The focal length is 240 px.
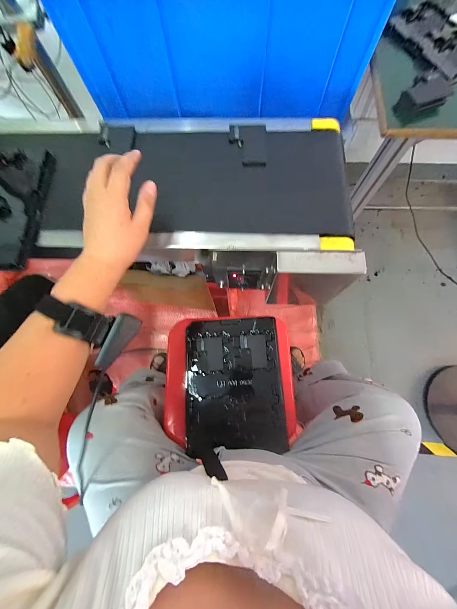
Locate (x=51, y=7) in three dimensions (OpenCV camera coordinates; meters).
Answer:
(-0.301, -0.507, 0.411)

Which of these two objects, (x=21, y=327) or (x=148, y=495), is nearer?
(x=148, y=495)

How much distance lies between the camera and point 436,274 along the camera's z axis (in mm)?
1147

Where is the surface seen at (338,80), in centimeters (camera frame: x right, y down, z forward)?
(21.5, -43.7, 47.0)

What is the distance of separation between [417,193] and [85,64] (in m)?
1.549

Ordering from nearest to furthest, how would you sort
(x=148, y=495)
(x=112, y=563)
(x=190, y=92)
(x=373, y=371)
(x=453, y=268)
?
(x=112, y=563) → (x=148, y=495) → (x=190, y=92) → (x=373, y=371) → (x=453, y=268)

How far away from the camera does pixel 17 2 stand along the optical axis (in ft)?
1.678

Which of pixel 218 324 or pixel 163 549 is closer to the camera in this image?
pixel 163 549

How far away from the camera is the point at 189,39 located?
1.429 ft

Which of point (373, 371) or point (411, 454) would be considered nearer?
point (411, 454)

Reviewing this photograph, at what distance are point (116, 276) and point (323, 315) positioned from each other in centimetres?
99.5

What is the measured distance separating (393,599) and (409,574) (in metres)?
0.028

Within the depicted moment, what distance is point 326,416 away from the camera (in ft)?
1.811

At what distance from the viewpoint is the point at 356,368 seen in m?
1.039

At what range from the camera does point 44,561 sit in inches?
5.83

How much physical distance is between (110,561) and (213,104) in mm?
718

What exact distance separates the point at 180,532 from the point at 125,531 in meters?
0.039

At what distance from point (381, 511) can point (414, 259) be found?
3.803ft

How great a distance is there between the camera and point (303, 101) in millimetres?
509

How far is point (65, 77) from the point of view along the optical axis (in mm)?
660

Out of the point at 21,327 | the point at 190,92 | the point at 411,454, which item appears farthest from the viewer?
the point at 190,92

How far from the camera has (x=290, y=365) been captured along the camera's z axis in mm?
580

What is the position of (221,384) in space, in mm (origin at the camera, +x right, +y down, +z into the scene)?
(-17, 182, 550)
